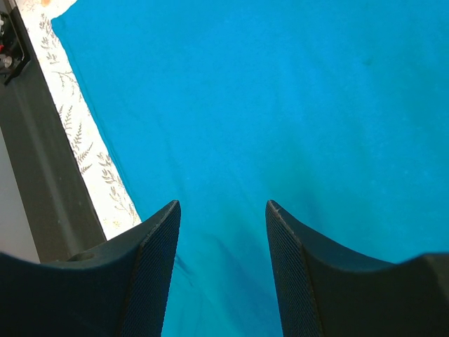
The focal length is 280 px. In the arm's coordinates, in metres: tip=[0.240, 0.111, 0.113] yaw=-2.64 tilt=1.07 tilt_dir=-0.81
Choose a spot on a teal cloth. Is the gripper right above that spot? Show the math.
Teal cloth: pixel (229, 105)
Spot straight below the gripper: (271, 209)
Error right in the picture ≈ -0.039 m
Error up in the picture ≈ 0.099 m
Picture right, in the arm's axes = (cos(yaw), sin(yaw)) = (cos(-2.64), sin(-2.64)) = (-0.877, -0.481)
Picture up, in the arm's axes = (-sin(yaw), cos(yaw)) = (0.481, -0.877)
Move = error right × picture right + error up × picture up = -0.039 × (-0.877, -0.481) + 0.099 × (0.481, -0.877) = (0.082, -0.068) m
Goal = tip + move = (0.240, 0.111) + (0.082, -0.068) = (0.322, 0.043) m
Length of the move = √(0.082² + (-0.068)²) = 0.107 m
Lined up (within 0.02 m)? 0.107 ≥ 0.02, so no
